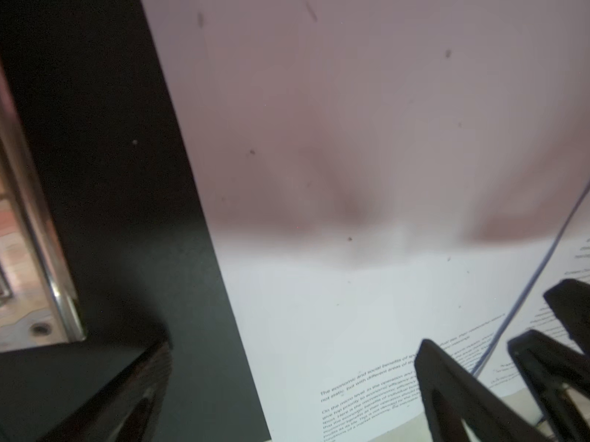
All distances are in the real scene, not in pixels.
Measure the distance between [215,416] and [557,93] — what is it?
21.1cm

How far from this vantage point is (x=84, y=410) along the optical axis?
0.203 ft

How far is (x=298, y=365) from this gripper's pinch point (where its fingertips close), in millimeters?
45

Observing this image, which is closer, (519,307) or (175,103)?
(175,103)

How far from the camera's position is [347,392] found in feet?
0.529

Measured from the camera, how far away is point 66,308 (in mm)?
80

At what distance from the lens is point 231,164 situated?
7.7 cm

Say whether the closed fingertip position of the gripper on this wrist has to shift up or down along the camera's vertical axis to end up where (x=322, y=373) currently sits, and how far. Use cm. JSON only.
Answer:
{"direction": "down", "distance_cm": 3.2}

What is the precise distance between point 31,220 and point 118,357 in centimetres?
5.8

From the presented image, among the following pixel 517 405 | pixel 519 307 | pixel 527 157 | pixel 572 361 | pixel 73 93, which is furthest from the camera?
pixel 517 405

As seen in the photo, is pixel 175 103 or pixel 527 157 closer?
pixel 175 103

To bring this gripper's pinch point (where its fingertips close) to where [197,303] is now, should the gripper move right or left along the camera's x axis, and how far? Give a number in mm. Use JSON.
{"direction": "left", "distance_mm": 35}

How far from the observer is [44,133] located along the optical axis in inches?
2.33

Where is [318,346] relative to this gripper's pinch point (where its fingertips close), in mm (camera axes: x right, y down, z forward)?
(15, 11, 36)

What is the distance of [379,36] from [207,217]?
0.244 ft

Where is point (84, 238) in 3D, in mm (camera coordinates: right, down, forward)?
(-63, 5, 73)

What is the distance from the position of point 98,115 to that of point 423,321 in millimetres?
176

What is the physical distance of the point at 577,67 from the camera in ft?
0.332

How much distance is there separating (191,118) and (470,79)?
9.5 centimetres

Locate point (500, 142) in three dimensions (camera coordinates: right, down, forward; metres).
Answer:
(0.087, -0.031, 0.106)

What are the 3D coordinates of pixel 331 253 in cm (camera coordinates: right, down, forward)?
(1.5, 1.3, 10.5)

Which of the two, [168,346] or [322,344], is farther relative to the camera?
[322,344]

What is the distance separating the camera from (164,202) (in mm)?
75

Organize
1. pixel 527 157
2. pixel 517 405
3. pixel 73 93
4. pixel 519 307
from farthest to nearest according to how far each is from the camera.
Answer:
pixel 517 405 → pixel 519 307 → pixel 527 157 → pixel 73 93

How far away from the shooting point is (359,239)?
4.20 inches

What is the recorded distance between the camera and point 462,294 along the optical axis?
0.152 metres

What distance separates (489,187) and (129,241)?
0.150 meters
